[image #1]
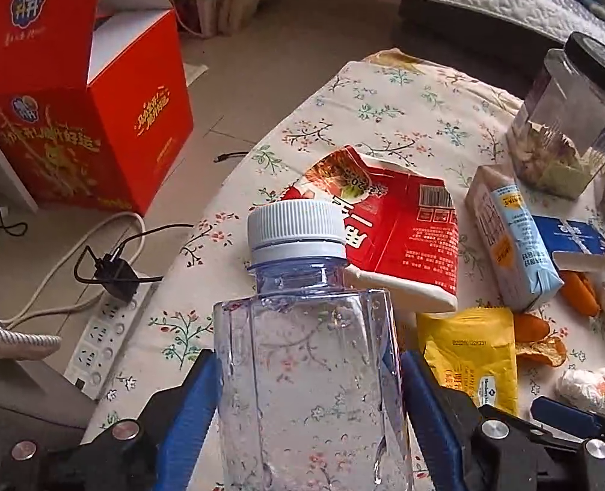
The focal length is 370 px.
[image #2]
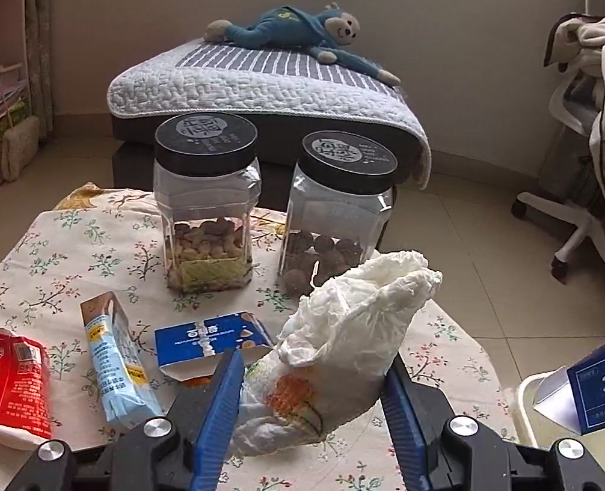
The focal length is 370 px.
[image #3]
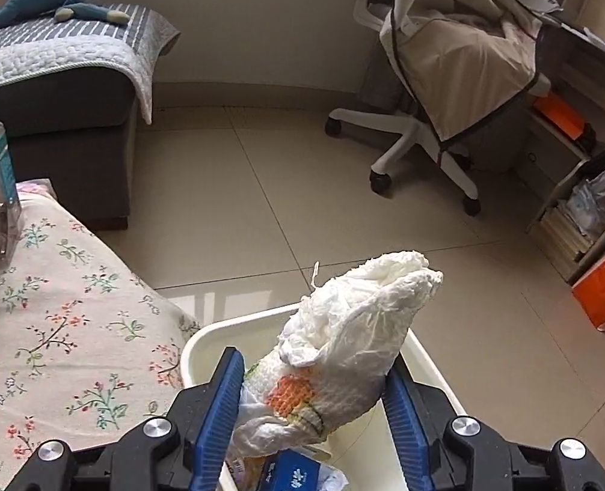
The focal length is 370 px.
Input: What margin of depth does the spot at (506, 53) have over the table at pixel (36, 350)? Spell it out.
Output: Forty-four centimetres
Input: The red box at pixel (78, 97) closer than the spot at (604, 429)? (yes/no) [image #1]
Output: No
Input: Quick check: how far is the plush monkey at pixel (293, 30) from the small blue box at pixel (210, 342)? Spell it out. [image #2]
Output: Seventy-six centimetres
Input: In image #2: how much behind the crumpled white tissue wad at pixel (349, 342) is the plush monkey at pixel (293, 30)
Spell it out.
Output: Sixty-seven centimetres
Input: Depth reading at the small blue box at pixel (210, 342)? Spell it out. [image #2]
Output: Thirty centimetres
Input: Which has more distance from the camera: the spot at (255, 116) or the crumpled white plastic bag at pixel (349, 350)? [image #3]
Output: The spot at (255, 116)
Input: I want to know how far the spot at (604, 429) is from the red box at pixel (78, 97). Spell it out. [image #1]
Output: Sixty-two centimetres
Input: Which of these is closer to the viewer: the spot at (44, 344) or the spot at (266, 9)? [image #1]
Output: The spot at (44, 344)
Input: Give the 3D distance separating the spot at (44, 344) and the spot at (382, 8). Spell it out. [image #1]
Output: One hundred twenty-eight centimetres
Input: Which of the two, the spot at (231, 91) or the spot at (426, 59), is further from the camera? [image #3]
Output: The spot at (231, 91)
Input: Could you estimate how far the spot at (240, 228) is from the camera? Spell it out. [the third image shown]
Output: Eighty centimetres
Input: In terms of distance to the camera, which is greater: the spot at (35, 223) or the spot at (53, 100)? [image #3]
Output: The spot at (53, 100)
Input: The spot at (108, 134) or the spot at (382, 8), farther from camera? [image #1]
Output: The spot at (382, 8)
